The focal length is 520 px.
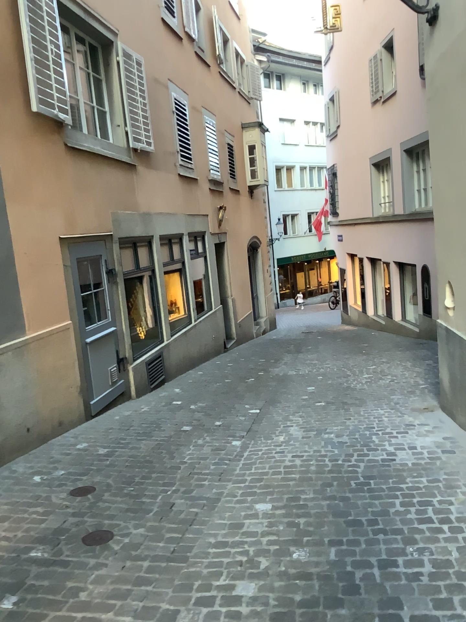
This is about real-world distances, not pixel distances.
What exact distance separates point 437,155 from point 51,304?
3750 mm

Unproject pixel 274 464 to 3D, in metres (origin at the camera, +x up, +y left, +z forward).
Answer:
(-1.23, -0.33, 3.96)

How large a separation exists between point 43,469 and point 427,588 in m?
3.02

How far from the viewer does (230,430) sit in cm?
497

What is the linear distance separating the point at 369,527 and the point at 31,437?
3.11 m

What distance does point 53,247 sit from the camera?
4934mm

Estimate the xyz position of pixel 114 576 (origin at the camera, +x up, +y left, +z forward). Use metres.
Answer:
(-1.34, 0.58, 2.55)

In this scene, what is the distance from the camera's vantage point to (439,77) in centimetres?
412

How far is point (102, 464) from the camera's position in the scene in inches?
165

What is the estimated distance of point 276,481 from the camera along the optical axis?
3598mm

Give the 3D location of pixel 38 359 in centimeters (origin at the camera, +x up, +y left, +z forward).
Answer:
(-51, 178, 475)

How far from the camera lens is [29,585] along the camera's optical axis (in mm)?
2512

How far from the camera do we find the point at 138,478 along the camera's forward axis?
3.85 meters

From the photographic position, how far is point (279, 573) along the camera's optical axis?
96.0 inches

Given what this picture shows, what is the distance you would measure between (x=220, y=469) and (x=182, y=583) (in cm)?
152

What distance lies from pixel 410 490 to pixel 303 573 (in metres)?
1.11

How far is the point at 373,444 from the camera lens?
4.14 metres
